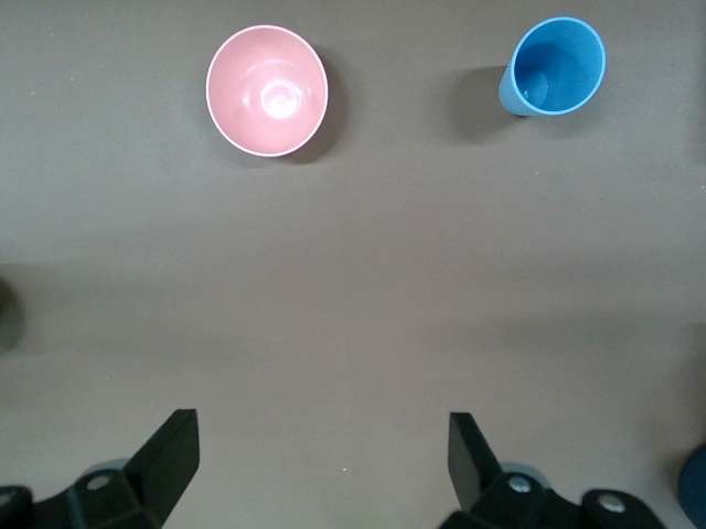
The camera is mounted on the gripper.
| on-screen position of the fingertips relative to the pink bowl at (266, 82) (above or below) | below |
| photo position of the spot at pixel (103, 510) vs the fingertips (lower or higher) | lower |
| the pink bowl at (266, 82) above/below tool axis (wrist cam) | up 0.235 metres |
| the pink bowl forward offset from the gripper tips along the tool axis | 0.364 metres |
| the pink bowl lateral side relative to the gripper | left |
